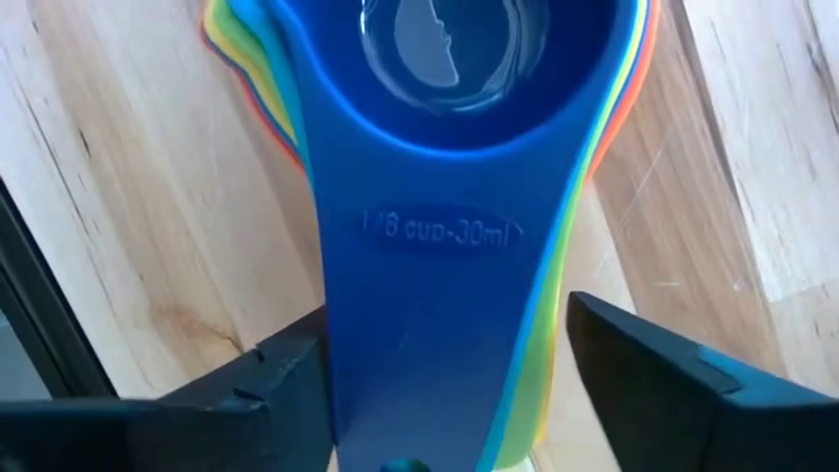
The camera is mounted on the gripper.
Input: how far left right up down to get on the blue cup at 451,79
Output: Left by 0.2 inches / up by 2.2 inches.
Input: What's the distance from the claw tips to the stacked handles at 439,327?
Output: About 1.3 inches.
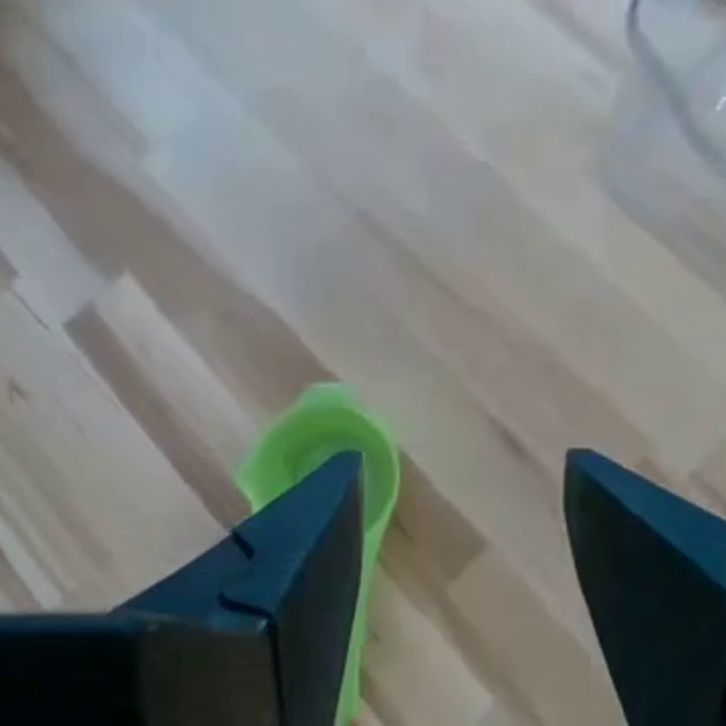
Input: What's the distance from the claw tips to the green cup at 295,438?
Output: About 8.1 inches.
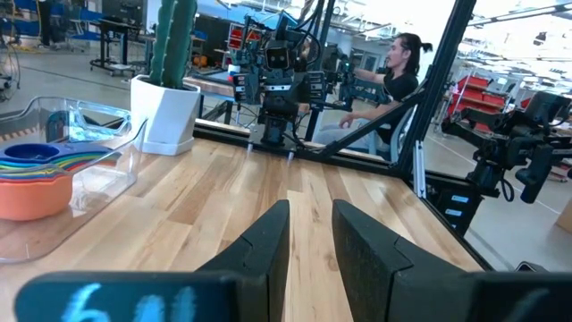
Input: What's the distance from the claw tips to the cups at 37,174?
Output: About 14.0 inches.
